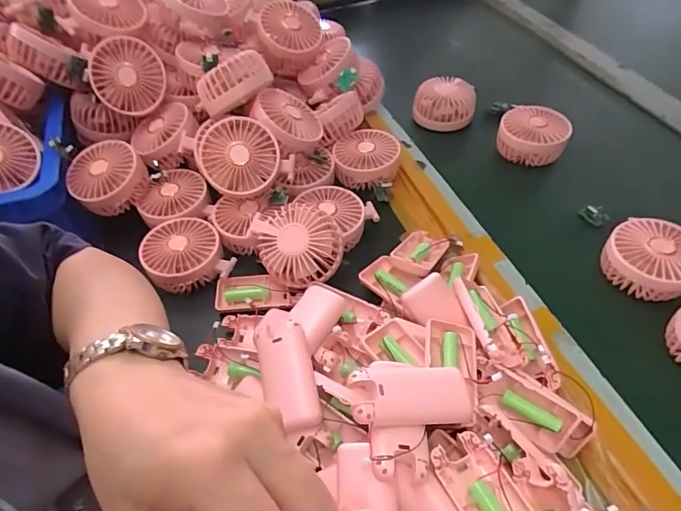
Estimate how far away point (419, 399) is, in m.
0.328
